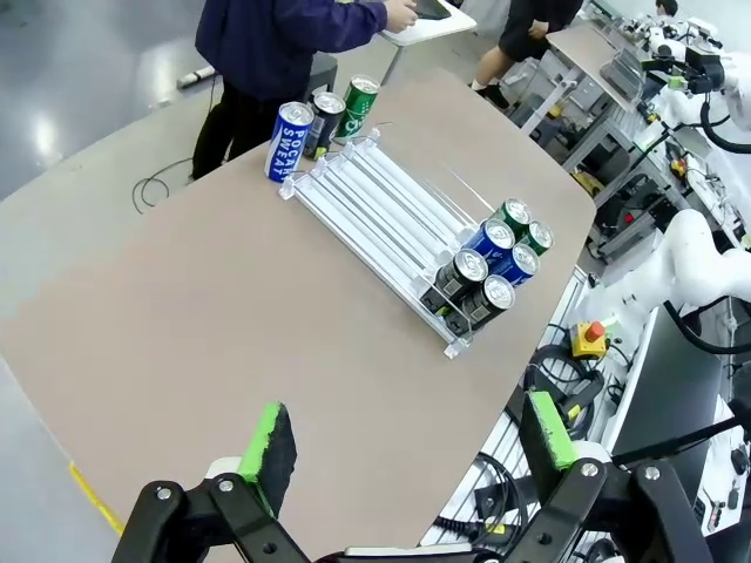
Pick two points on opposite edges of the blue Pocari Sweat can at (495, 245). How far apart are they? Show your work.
Physical size ≈ 5.5 cm
Endpoints: (479, 230), (507, 255)
Apparent size = √((507 − 479)² + (255 − 230)²) = 38 px
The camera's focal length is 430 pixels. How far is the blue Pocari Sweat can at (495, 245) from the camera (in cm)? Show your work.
Distance = focal length × physical size / apparent size = 430 × 5.5 / 38 = 62.2 cm
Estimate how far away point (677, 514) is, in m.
0.08
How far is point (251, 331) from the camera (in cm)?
54.5
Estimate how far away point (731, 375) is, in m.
2.63
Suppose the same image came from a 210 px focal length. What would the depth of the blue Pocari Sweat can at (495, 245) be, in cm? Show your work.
Distance = focal length × physical size / apparent size = 210 × 5.5 / 38 = 30.4 cm
